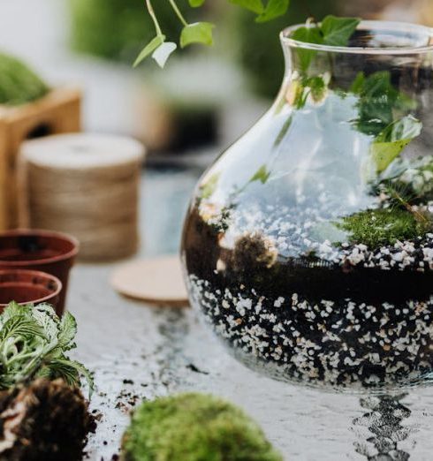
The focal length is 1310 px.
1. Can I get the width of the wound jute string seen at [85, 191]?
A) 29 cm
B) 7 cm
C) 18 cm
D) 11 cm
D
2. Which is nearer to us in this shot, the ivy leaf seen at [324, 36] or the wound jute string seen at [85, 191]?
A) the ivy leaf
B) the wound jute string
A
3. Need depth of the round wooden disc seen at [152, 281] from the camera.
A) 99 cm
B) 47 cm
A
4. Estimate the real-world distance between the ivy leaf seen at [324, 36] and the wound jute string seen at [85, 191].
A) 150 cm
B) 54 cm
C) 90 cm
D) 32 cm
D
5. What's your best estimate of how long the ivy leaf seen at [324, 36] is?
A) 4 cm
B) 8 cm
A
